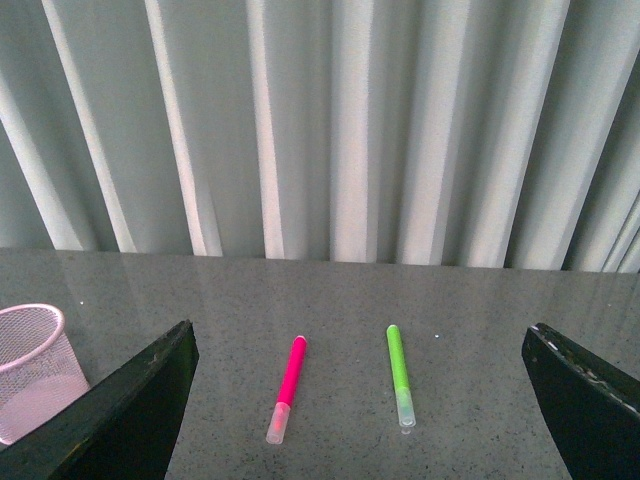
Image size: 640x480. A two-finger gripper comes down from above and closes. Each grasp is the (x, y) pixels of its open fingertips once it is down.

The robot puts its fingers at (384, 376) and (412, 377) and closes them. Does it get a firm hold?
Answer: Yes

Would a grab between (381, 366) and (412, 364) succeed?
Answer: Yes

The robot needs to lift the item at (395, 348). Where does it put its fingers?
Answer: [[381, 373], [414, 374]]

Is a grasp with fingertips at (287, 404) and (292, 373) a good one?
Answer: No

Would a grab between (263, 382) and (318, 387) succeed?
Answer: Yes

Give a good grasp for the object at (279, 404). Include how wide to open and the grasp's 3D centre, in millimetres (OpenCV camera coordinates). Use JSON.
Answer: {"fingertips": [[273, 384], [307, 388]], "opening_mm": 36, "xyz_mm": [-32, 150, 421]}

